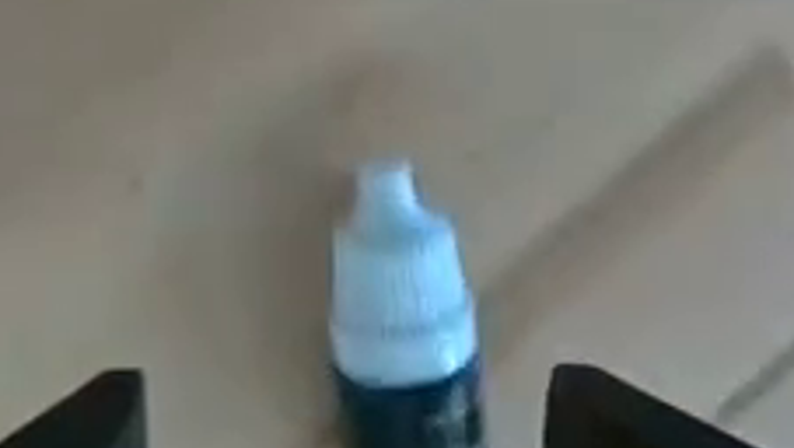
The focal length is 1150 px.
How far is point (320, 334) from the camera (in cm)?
15.4
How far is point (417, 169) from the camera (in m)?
0.149
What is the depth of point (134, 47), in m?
0.135
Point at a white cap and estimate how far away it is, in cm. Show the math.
Position in the image: (403, 330)
Endpoints: (405, 162), (405, 383)
Apparent size = 383 - 162 = 221 px
True size ≈ 2.7 cm
Distance from the camera = focal length · true size / apparent size = 1150 · 2.7 / 221 = 14.0 cm
